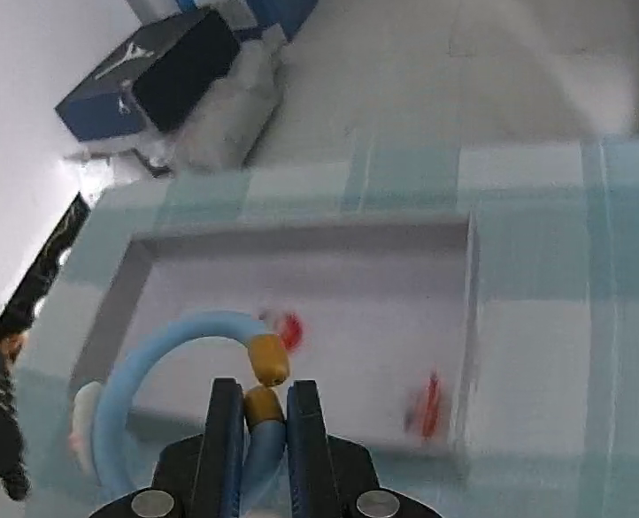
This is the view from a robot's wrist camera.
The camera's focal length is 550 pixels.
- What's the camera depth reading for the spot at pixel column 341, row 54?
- 1.240m
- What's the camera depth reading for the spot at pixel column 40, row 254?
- 1.066m
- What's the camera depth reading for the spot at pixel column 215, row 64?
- 1.105m
